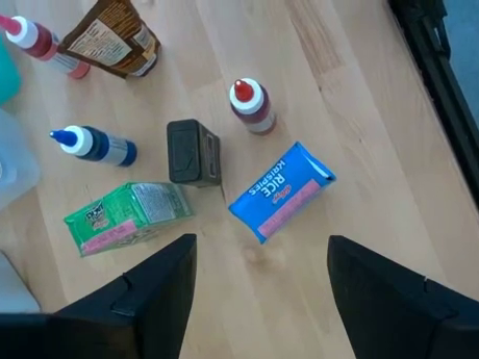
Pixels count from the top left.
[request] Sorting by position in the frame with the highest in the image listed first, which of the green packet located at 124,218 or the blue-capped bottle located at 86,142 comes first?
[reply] the blue-capped bottle
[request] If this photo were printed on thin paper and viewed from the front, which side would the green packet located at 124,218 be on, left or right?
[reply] left
